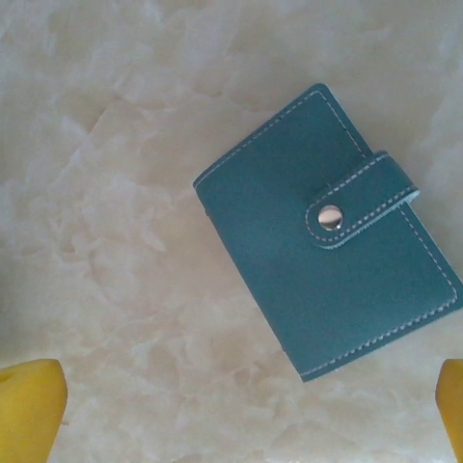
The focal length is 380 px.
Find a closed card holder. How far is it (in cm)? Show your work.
Position in the image: (297, 285)
Edge pixels: (267, 122), (391, 341)
Apparent span = sqrt((391 - 267)^2 + (341 - 122)^2) = 252 px
True span: about 10.2 cm
Distance from the camera = focal length * true span / apparent span = 380 * 10.2 / 252 = 15.4 cm
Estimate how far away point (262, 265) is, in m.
0.166
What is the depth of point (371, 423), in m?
0.163
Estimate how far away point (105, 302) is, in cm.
22.6
